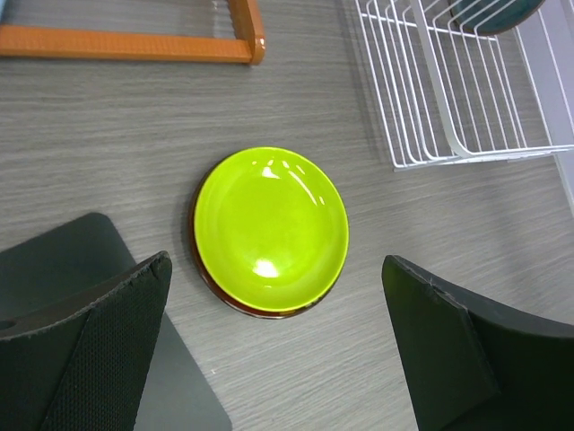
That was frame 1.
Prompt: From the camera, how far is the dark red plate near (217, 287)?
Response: About 290 millimeters

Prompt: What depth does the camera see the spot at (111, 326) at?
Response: About 96 millimeters

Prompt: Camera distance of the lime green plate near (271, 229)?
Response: About 332 millimeters

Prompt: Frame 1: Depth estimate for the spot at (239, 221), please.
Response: About 321 millimeters

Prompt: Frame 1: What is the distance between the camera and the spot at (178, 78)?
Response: About 333 millimeters

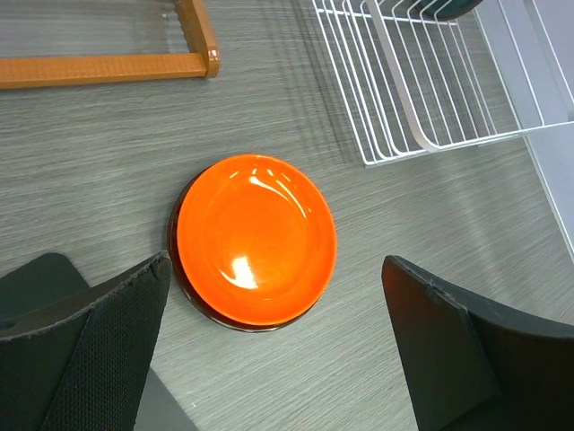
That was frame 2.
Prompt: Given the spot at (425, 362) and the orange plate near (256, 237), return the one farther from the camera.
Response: The orange plate near (256, 237)

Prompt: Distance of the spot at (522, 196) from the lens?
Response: About 558 millimeters

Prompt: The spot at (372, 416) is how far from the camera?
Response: About 351 millimeters

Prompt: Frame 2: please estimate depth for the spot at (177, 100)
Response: About 334 millimeters

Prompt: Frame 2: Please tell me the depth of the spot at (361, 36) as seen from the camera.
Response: About 470 millimeters

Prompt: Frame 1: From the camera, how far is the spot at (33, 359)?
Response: About 66 millimeters

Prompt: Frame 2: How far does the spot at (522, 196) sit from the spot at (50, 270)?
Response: About 632 millimeters

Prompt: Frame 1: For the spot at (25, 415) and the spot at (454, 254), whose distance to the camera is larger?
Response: The spot at (454, 254)

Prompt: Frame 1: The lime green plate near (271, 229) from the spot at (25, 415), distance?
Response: About 269 millimeters

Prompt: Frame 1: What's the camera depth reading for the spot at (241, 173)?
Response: About 326 millimeters

